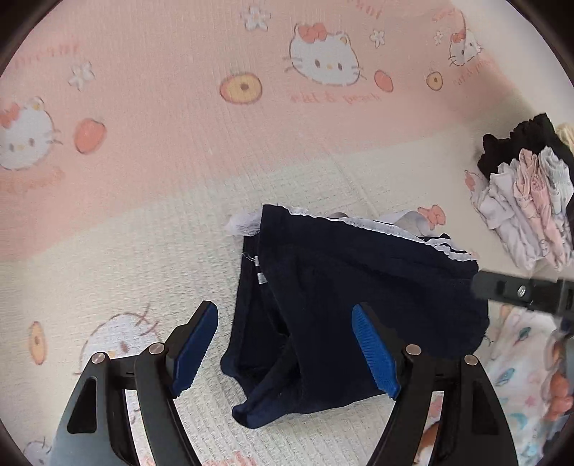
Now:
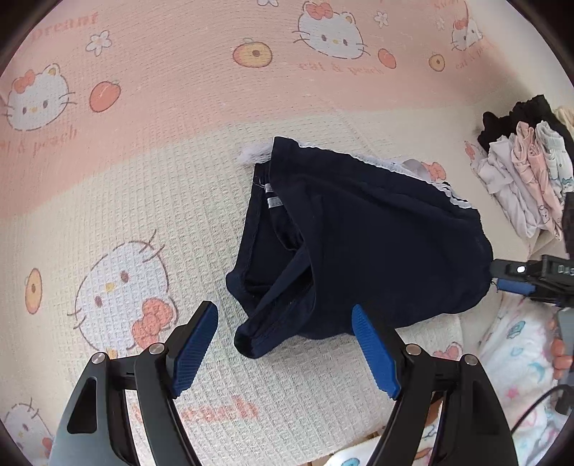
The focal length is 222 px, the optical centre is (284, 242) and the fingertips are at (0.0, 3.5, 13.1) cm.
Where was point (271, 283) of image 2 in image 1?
[264, 369]
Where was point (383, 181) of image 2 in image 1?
[378, 247]
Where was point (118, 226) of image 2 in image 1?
[112, 295]
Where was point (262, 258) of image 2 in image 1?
[251, 340]
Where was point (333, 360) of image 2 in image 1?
[323, 422]
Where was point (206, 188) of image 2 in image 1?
[195, 260]
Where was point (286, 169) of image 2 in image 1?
[276, 240]
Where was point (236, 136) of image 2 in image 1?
[224, 194]
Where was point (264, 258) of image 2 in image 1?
[254, 340]
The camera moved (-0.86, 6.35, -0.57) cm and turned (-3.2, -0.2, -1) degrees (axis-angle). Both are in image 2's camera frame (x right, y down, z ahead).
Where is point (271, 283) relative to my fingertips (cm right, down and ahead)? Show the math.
Match in image 1: (264, 369)
Lens distortion: too large to triangulate
Depth by eye: about 18.6 cm
Right of the camera = (x - centre x) * depth / focal length = (271 - 284) * 18.6 / 222 = -1.1 cm
Down from the camera = (y - centre y) * depth / focal length = (283 - 242) * 18.6 / 222 = 3.4 cm
From the fingertips = (right, down, depth) - fingertips = (-1.1, 3.4, 18.6) - (0.0, 3.5, 13.1) = (-1.1, -0.1, 5.5) cm
Would closing now pinch that exact spot? no
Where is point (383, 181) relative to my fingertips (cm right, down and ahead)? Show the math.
Match in image 1: (378, 247)
Lens distortion: too large to triangulate
Depth by eye: about 21.5 cm
Right of the camera: about 10.6 cm
Down from the camera: about -6.6 cm
From the fingertips = (right, down, depth) - fingertips = (10.6, -6.6, 21.5) - (0.0, 3.5, 13.1) = (10.6, -10.1, 8.4) cm
Would closing now pinch that exact spot? no
